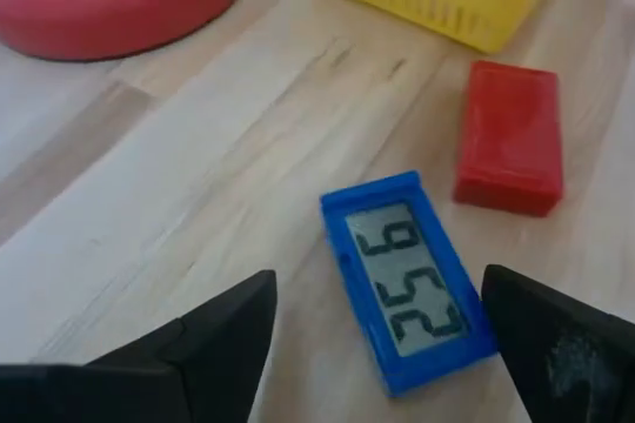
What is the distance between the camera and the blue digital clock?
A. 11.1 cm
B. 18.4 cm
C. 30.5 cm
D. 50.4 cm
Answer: A.
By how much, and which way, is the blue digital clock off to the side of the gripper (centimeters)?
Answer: right by 0.7 cm
